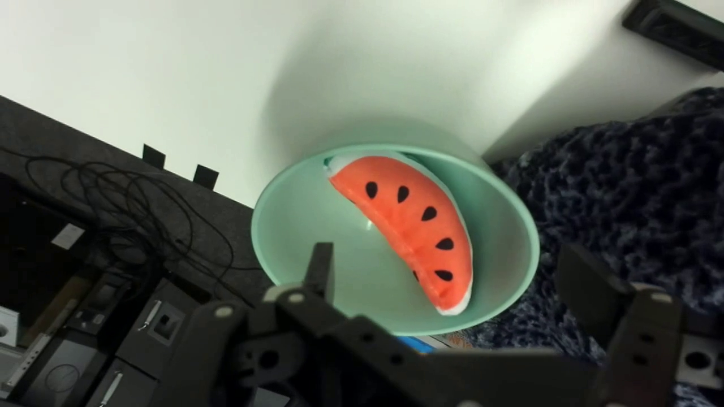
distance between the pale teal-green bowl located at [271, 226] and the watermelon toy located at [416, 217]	91 mm
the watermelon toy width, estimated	51 mm
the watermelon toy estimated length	110 mm
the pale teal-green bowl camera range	254 mm
